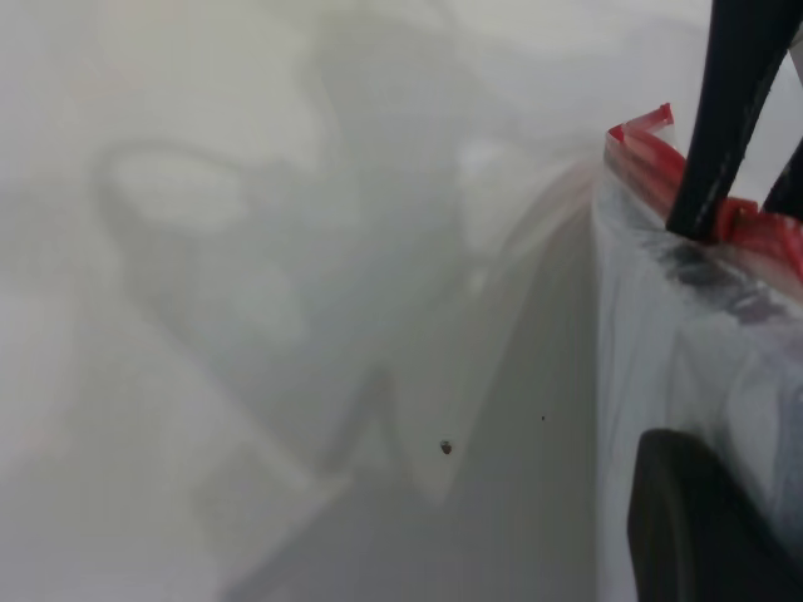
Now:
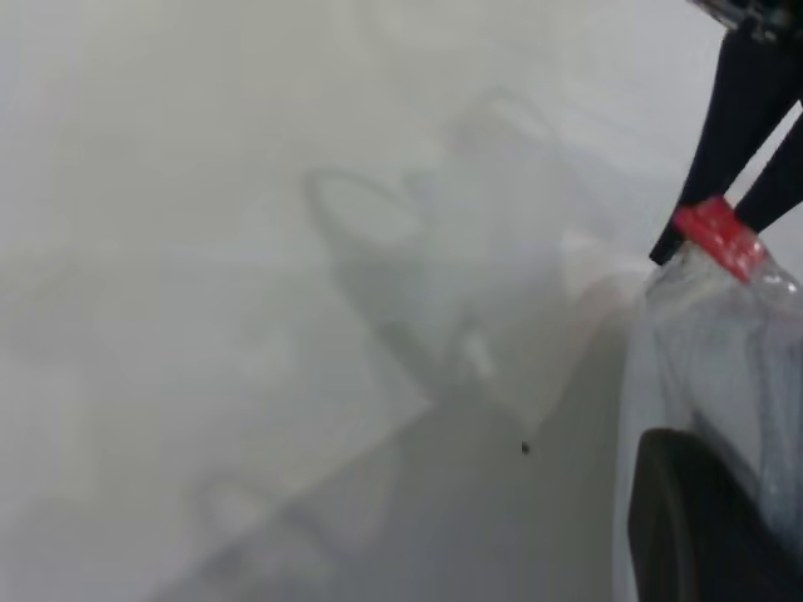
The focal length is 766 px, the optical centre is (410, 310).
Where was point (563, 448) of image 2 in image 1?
[493, 431]
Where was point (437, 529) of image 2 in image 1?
[345, 580]
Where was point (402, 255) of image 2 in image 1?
[269, 232]
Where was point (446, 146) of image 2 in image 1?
[313, 75]
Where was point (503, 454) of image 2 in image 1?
[420, 459]
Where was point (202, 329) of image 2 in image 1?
[6, 397]
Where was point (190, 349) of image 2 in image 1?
out of view
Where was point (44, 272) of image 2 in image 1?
out of view
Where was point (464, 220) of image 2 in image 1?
[346, 168]
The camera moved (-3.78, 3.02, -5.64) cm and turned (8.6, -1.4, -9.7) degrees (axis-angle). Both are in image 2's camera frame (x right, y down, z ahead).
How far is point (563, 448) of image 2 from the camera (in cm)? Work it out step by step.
Same point in image 1: (493, 431)
Lens distortion: small
Corrected for the turn = (493, 431) rotated by (-8.6, 1.4, 9.7) degrees = (483, 567)
Shift in y = 567 - 448 = 119 px
Pixels from centre = 567 - 310 = 257 px
Depth = (focal length * move down - pixels from centre * move ahead) / shift = (766 * 3.02 - 257 * (-5.64)) / 119 = (2313.32 - (-1449.48)) / 119 = 3762.8 / 119 = 31.6 cm
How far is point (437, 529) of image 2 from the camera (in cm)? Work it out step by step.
Same point in image 1: (345, 580)
Lens distortion: small
Corrected for the turn = (345, 580) rotated by (-8.6, 1.4, 9.7) degrees = (303, 701)
Shift in y = 701 - 529 = 172 px
Pixels from centre = 701 - 310 = 391 px
Depth = (focal length * move down - pixels from centre * move ahead) / shift = (766 * 3.02 - 391 * (-5.64)) / 172 = (2313.32 - (-2205.24)) / 172 = 4518.56 / 172 = 26.3 cm
